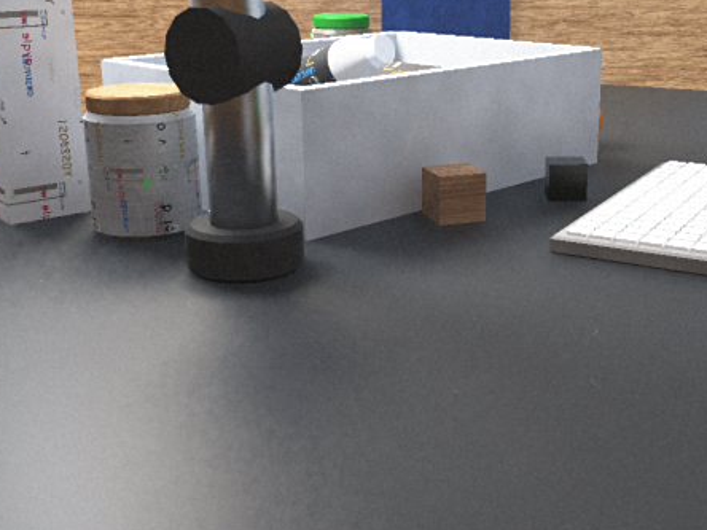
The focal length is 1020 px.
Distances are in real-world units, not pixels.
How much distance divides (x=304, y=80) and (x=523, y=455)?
26.71 inches

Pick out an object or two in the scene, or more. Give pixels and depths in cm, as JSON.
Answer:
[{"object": "block", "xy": [566, 179], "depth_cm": 90.7}, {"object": "keyboard", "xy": [680, 218], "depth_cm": 79.0}, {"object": "bottle", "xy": [344, 61], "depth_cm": 102.8}]

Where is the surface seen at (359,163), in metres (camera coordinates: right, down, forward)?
(0.005, -0.083, 0.832)

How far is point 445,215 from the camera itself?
84.5 centimetres

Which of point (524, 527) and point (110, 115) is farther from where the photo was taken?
point (110, 115)

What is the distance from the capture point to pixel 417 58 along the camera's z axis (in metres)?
1.209

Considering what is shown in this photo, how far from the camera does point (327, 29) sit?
1.240 m

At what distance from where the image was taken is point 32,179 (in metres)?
0.875

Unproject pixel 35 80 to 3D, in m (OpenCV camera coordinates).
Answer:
(-0.263, -0.153, 0.856)

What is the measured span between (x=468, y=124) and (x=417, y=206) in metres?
0.092

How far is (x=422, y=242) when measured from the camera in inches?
31.50

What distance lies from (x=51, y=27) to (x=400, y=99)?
0.294 meters

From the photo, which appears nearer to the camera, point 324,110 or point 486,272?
point 486,272

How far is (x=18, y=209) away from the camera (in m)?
0.874

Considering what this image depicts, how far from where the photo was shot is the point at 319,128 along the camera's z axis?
79.5 centimetres

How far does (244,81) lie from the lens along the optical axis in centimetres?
67.3

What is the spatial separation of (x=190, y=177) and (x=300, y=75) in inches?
11.59
